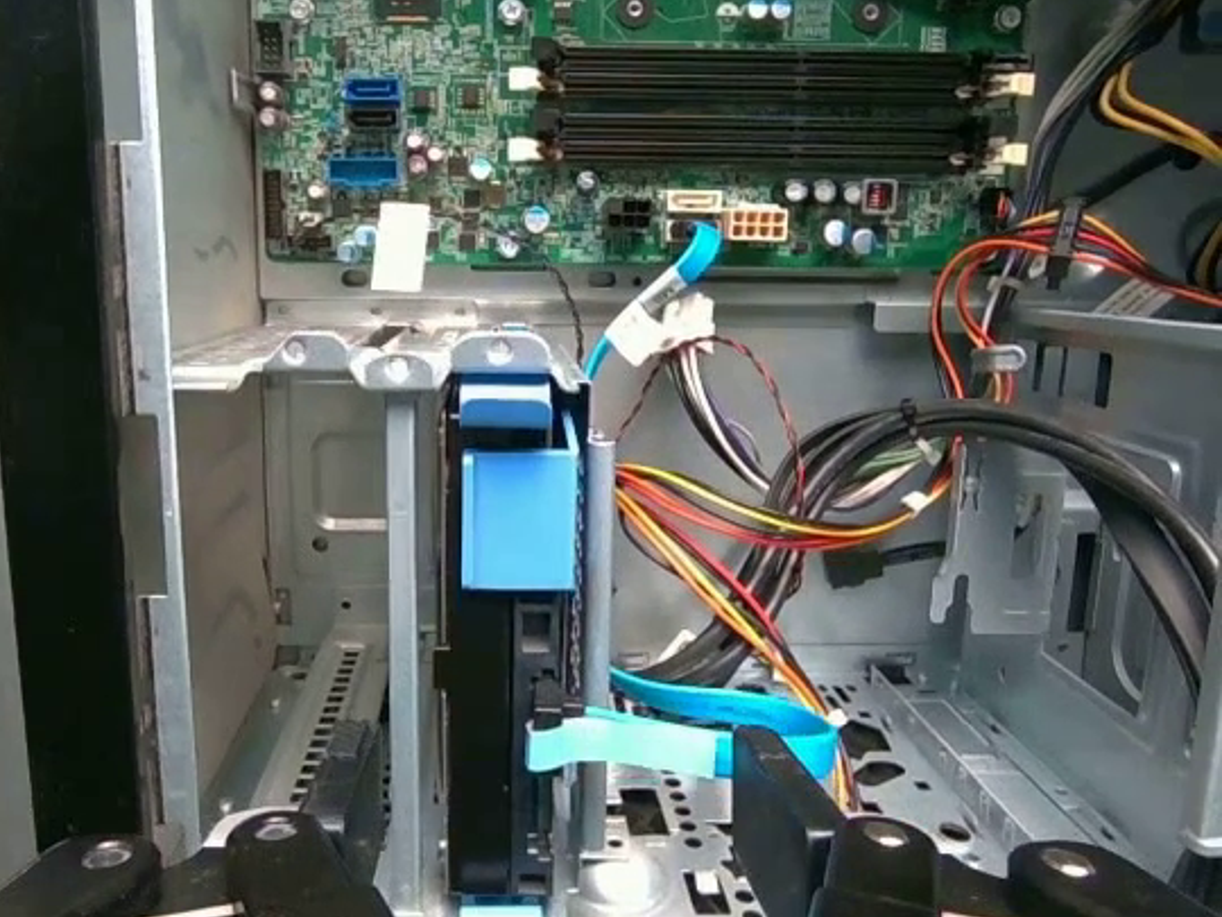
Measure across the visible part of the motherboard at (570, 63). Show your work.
Physical size ≈ 23.7 cm
Endpoints: (254, 63), (1023, 63)
Size in pixels = 1023 − 254 = 769 px
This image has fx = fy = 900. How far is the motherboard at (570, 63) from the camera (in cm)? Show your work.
Distance = focal length × physical size ÷ size in pixels = 900 × 23.7 ÷ 769 = 27.7 cm
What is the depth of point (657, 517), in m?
0.262
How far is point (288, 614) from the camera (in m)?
0.327
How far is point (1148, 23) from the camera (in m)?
0.266
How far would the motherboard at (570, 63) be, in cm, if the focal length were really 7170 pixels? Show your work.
Distance = focal length × physical size ÷ size in pixels = 7170 × 23.7 ÷ 769 = 221.0 cm
